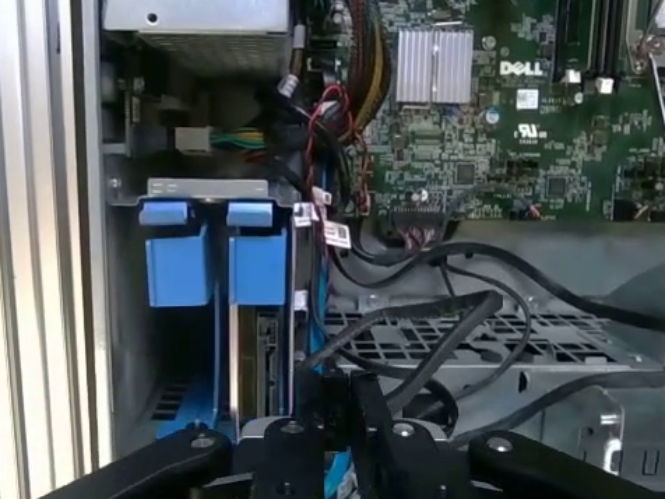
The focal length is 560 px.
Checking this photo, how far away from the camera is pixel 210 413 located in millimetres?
262

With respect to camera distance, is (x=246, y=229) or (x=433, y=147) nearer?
(x=246, y=229)

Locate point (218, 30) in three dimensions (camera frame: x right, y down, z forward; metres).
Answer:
(-0.038, -0.074, 0.180)

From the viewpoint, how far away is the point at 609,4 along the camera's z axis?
32.4 centimetres

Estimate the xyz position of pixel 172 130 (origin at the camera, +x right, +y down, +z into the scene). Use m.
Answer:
(-0.065, -0.049, 0.220)

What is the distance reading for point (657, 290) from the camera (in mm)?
297

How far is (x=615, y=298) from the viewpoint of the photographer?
326 mm

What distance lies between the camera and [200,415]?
261 mm

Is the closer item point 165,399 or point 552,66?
point 165,399

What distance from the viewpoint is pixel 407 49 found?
32.2 centimetres

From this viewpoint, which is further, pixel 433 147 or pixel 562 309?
pixel 562 309

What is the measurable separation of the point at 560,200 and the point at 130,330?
0.27 meters

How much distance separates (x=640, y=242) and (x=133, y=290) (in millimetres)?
322

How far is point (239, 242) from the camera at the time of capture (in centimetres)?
20.3

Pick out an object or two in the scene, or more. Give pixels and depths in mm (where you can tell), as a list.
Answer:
- disk [257,266]: 206 mm
- loose cables [626,315]
- black wire [449,348]

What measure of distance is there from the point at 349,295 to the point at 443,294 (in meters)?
0.06

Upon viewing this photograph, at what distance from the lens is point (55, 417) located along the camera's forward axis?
37.0cm

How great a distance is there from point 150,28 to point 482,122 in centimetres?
22.2
